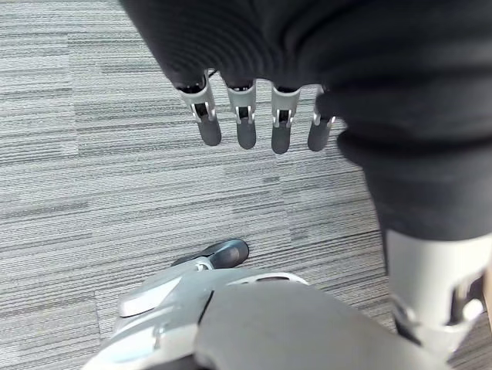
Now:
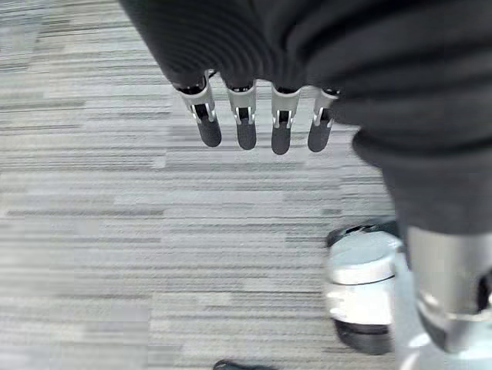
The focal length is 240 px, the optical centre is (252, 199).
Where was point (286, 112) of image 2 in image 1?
on the gripper
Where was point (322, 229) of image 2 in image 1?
[265, 196]
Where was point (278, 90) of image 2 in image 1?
on the gripper
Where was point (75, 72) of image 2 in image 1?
out of view
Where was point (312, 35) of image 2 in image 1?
on the gripper
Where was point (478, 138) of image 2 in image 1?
on the gripper
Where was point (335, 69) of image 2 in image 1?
on the gripper
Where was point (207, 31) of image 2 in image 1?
on the gripper
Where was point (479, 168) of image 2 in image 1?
on the gripper
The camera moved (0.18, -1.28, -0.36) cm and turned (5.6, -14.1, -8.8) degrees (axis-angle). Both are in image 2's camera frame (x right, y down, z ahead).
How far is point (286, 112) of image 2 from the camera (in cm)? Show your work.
Same point in image 1: it moves with the camera, so can't triangulate
Depth ≈ 18.7 cm
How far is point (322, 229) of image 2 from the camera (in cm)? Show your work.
Same point in image 1: (265, 196)
Lens distortion: small
Without the rotation = (265, 196) rotated by (-5.6, 14.1, 8.8) degrees = (325, 227)
Parallax in x = 325 - 322 = 3 px, too small to triangulate
Depth ≈ 64.9 cm
